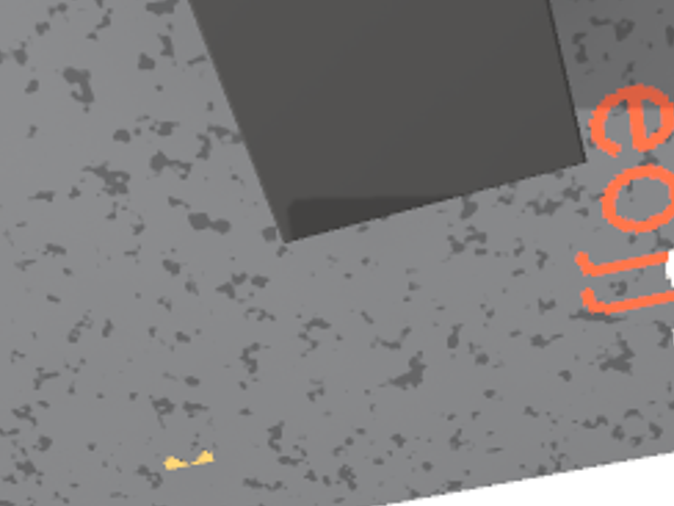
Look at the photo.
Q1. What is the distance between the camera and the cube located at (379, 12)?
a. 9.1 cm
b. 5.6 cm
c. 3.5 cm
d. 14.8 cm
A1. d

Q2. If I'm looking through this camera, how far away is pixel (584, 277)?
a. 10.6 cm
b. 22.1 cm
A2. b

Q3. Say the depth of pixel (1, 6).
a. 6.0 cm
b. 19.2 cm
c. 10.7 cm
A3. b

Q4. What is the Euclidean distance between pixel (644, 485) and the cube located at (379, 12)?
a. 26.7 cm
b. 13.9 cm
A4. b

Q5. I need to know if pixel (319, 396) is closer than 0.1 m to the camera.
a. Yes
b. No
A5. b

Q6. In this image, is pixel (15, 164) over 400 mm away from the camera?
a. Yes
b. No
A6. b

